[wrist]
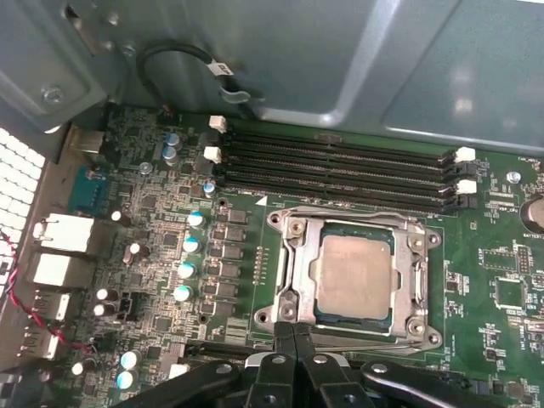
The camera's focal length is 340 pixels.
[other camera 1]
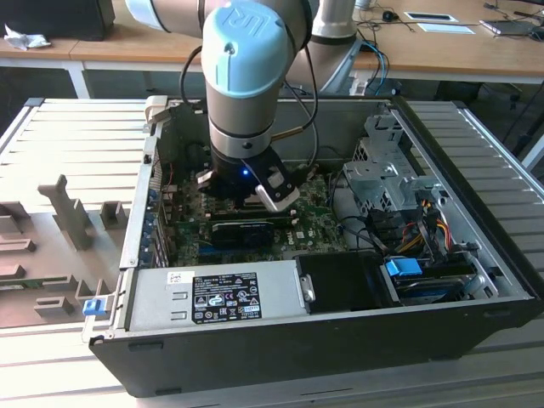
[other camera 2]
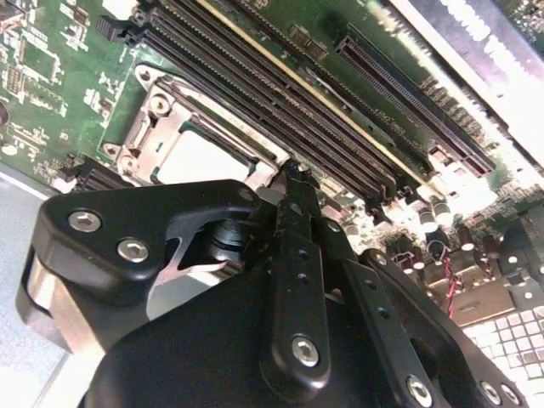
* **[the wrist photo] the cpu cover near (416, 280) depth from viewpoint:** 18.6cm
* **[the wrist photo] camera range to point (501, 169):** 21.2cm
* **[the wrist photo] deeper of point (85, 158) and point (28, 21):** point (85, 158)
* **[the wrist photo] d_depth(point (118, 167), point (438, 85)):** 3.8cm
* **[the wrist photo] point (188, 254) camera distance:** 19.0cm
